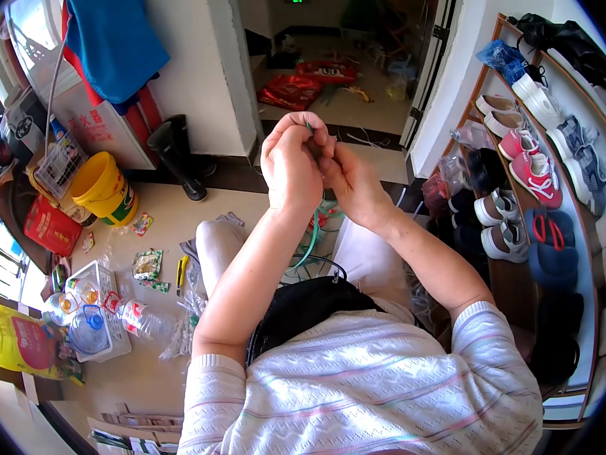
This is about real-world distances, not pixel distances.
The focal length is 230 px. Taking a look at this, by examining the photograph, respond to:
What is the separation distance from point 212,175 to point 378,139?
95.5 centimetres

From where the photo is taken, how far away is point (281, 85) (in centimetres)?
146.5

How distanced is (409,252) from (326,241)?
712 mm

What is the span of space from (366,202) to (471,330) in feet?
0.669

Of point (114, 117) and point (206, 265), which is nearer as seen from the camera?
point (206, 265)

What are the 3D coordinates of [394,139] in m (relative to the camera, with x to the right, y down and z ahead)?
(0.545, -0.513, 1.235)

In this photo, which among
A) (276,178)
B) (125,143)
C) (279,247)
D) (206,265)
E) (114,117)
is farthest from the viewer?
(125,143)

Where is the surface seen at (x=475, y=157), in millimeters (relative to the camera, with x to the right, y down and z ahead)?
(577, -226, 596)

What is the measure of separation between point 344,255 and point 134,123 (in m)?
0.966

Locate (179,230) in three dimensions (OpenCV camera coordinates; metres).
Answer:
(-0.595, 0.019, 1.015)

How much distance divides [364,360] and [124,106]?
100.0 cm

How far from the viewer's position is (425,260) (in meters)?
0.261

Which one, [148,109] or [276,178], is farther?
[148,109]

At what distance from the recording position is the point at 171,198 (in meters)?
1.089

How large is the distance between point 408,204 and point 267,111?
3.739 ft

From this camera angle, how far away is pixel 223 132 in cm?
97.2

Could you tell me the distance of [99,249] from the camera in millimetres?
953

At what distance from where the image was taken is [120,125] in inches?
27.62

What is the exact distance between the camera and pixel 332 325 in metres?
0.321

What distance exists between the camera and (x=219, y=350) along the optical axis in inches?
9.59

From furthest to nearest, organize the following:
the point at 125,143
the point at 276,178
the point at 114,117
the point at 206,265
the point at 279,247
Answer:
the point at 125,143, the point at 114,117, the point at 206,265, the point at 279,247, the point at 276,178

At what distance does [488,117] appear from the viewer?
48.2cm

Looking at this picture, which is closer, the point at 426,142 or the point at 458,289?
the point at 458,289
